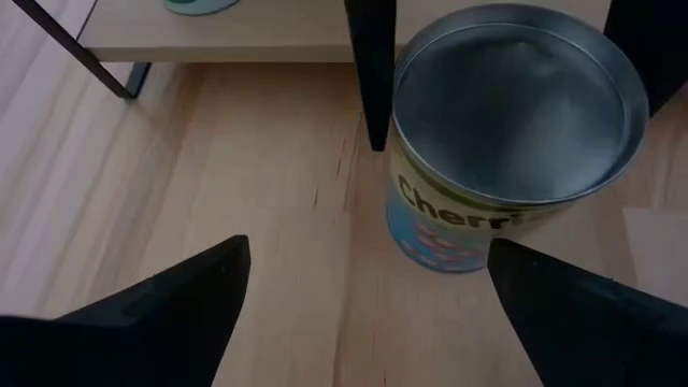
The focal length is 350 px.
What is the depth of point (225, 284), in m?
0.086
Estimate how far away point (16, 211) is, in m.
0.213
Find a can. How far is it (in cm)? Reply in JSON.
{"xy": [519, 112], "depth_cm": 9.5}
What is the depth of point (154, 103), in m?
0.236
